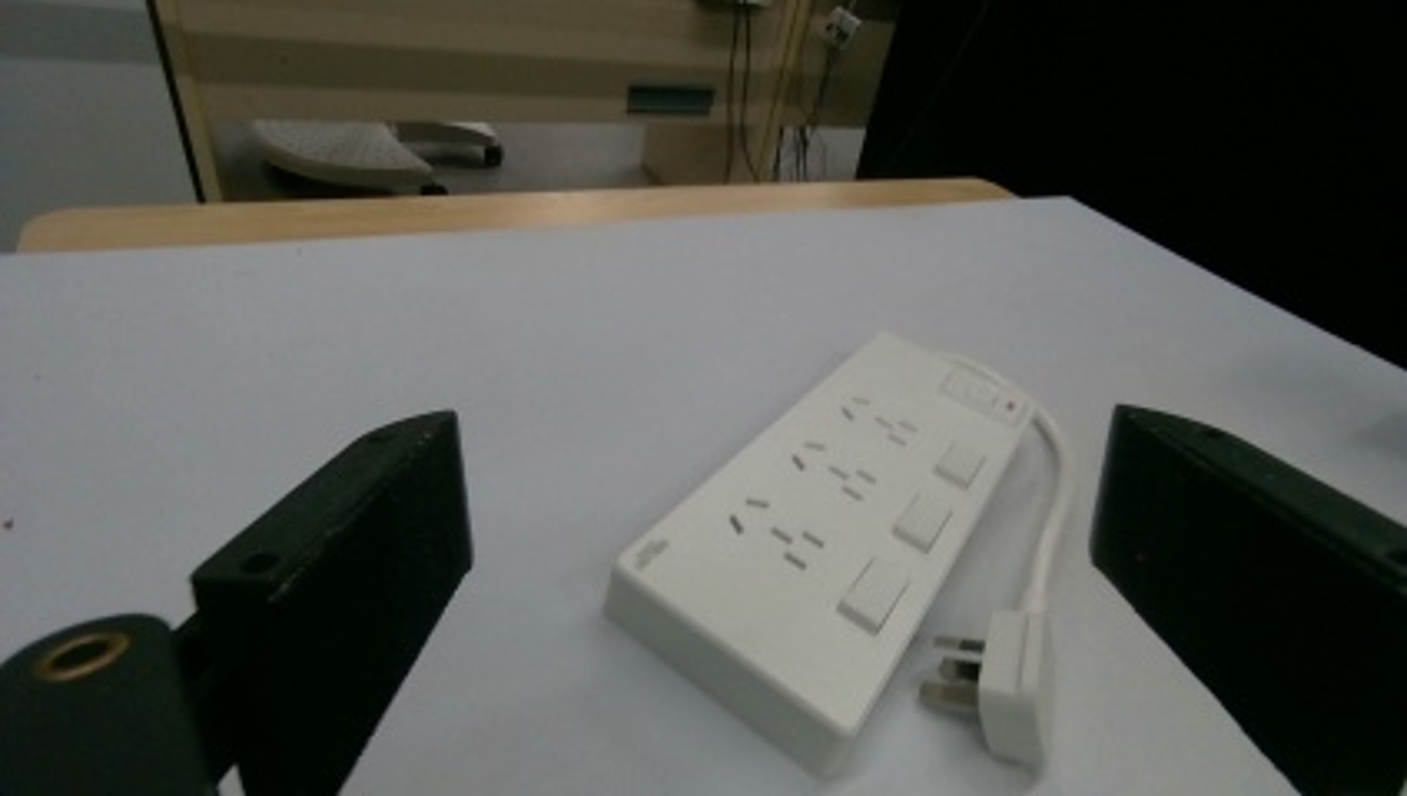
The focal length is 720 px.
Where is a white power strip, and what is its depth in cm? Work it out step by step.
Pixel: (774, 588)
Endpoints: (720, 471), (935, 590)
Apparent size = √((935 − 720)² + (590 − 471)²) = 246 px
True size ≈ 8.3 cm
Distance from the camera = focal length × true size ÷ apparent size = 720 × 8.3 ÷ 246 = 24.3 cm
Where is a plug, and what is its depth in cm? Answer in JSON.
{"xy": [990, 681], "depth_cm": 20.7}
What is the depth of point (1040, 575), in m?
0.247
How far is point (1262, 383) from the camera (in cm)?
46.0
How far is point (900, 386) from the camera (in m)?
0.330
